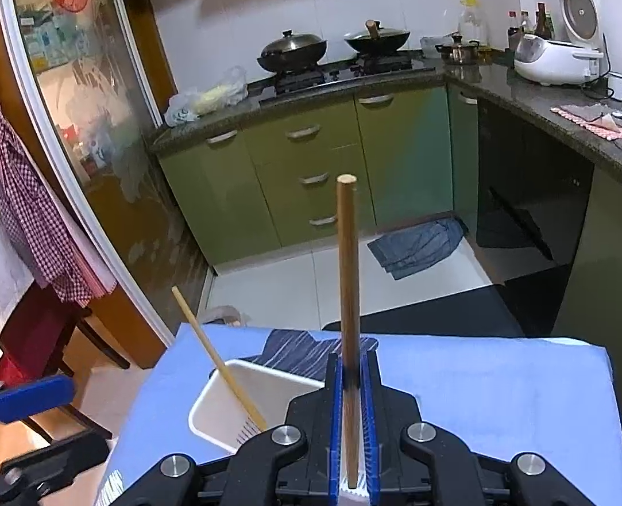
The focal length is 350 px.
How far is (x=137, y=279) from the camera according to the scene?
3.855ft

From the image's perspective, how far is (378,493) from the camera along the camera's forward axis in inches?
2.44

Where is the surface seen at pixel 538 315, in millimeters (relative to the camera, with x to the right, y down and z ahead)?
(757, 199, 994)

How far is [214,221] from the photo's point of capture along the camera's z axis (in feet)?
5.480

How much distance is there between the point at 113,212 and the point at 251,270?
87.6cm

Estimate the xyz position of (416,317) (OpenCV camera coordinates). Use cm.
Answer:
(41.3, 25.3, 133.6)

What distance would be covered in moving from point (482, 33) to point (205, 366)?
2.024 m

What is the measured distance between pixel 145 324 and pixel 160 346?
0.152 meters

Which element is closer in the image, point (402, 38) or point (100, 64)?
point (100, 64)

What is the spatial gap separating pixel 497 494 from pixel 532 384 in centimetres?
33.7

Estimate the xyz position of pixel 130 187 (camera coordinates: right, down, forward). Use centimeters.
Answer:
(-70.9, -26.5, 124.0)

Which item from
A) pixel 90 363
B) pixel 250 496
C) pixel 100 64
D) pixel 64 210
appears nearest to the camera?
pixel 250 496

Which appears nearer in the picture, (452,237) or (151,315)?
(151,315)

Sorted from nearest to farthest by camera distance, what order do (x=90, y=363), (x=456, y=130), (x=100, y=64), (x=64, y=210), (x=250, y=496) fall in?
(x=250, y=496) → (x=64, y=210) → (x=100, y=64) → (x=456, y=130) → (x=90, y=363)

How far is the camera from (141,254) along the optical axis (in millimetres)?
1238

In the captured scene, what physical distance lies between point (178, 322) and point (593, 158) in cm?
151.8

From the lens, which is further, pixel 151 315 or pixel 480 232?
pixel 480 232

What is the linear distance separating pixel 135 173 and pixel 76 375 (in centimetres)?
115.6

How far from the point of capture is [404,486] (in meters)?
0.062

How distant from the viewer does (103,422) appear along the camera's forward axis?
1.280 meters

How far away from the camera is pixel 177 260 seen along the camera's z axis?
1529 millimetres

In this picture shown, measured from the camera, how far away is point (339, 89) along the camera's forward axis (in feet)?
4.330

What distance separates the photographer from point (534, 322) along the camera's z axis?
1027 mm
